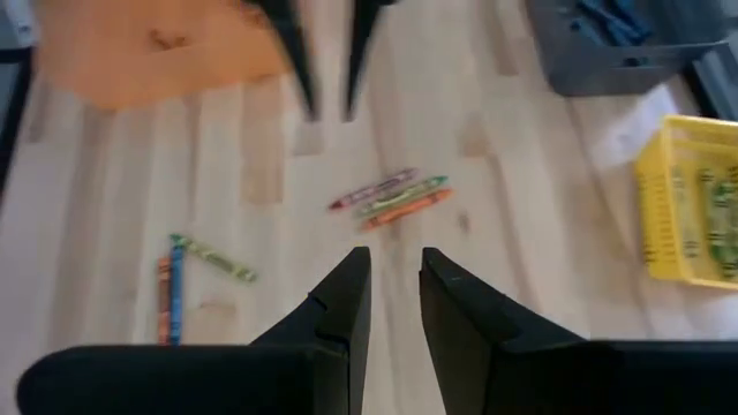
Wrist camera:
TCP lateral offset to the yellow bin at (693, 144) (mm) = 303 right
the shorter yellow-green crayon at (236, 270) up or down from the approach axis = down
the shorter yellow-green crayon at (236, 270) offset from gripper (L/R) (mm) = 127 left
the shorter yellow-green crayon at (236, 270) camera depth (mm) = 337
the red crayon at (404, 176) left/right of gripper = right
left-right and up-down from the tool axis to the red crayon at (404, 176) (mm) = 26 right / 49 down
